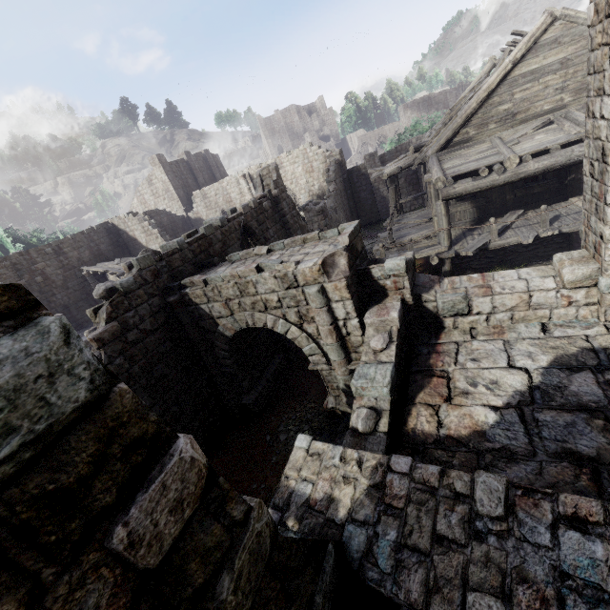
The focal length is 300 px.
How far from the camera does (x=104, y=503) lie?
55.8 inches

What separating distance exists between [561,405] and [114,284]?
32.0 feet

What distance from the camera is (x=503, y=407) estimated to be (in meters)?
5.22

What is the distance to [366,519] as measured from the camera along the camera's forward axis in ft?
11.7

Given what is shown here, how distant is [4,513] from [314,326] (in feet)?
21.8

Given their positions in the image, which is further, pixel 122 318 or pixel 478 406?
pixel 122 318

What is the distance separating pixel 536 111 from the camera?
1121 centimetres

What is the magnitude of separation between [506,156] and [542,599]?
461 inches

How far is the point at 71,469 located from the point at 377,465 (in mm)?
3513

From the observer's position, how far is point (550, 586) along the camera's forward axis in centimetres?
241

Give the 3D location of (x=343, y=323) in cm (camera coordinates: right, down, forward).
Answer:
(92, 44, 725)

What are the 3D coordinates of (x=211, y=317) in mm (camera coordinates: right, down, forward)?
(-2739, 375, 8898)

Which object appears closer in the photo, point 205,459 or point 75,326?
point 205,459

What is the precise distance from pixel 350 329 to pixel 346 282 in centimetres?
123

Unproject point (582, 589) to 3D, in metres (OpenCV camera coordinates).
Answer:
(2.11, 2.16, 2.31)

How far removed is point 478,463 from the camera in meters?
4.57

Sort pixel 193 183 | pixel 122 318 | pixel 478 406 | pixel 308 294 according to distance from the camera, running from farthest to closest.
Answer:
1. pixel 193 183
2. pixel 122 318
3. pixel 308 294
4. pixel 478 406

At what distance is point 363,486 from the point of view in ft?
12.6

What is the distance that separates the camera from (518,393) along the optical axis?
211 inches

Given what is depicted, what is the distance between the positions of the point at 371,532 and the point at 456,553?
0.90 metres

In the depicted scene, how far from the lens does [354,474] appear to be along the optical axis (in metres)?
4.02

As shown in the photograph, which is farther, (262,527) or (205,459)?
(262,527)

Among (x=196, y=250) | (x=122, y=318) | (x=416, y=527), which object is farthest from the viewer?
(x=196, y=250)
